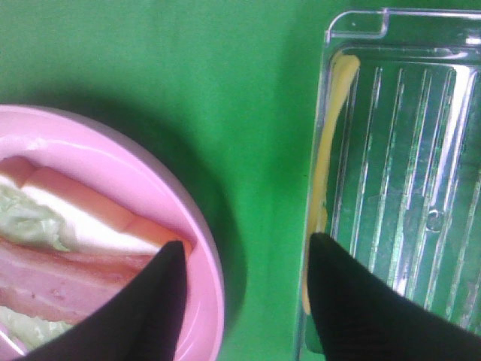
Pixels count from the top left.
Where does the bacon strip sit laterally compared with the fingertips (millimeters)? Format: JSON Use signs: + is right. Answer: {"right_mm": -107}
For the bacon strip, give the up-or-down offset from the gripper's boresight in the wrist image. I need it in millimeters. Format: JSON Use signs: + is up. Answer: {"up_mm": -68}
Work out how far the bacon strip is from the camera's viewpoint. I need it in millimeters. Format: JSON Answer: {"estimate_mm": 216}
